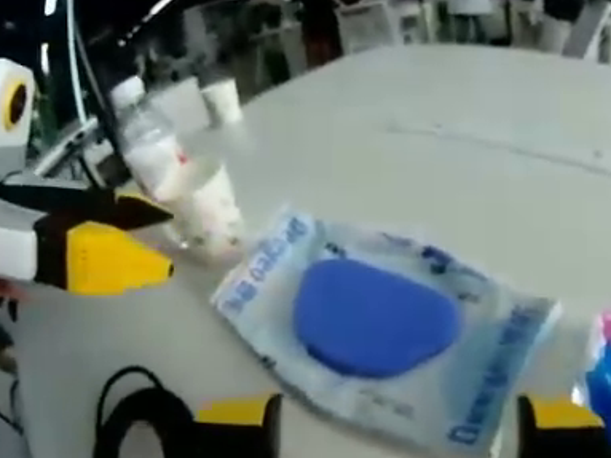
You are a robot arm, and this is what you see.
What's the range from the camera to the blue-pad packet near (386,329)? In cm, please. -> Close to 18.3 centimeters.
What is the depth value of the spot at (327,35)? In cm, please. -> About 285.1 centimeters from the camera.
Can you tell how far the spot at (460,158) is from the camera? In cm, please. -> About 32.0 centimeters.
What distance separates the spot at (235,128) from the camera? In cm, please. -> Maybe 62.9 centimeters.
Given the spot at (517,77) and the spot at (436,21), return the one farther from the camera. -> The farther one is the spot at (436,21).
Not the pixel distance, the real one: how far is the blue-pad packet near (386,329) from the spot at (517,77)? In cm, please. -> Around 57.9 centimeters, point to point.
